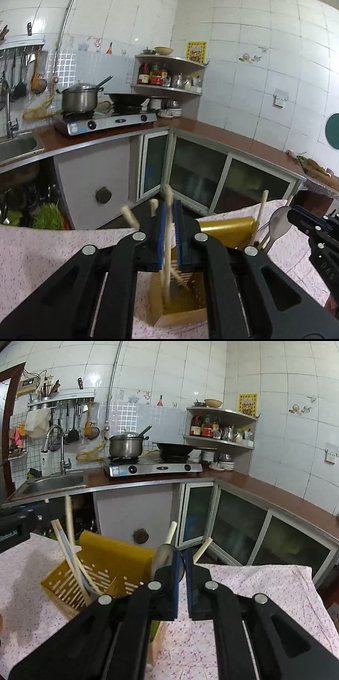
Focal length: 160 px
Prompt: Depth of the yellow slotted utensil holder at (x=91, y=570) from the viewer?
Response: 20.1 centimetres

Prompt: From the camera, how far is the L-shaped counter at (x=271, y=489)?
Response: 113.5 centimetres

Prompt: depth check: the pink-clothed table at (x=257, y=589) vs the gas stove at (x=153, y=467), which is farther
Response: the gas stove

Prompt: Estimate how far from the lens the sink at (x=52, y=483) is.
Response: 85.3 centimetres

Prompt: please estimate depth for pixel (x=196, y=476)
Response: 119.0 centimetres

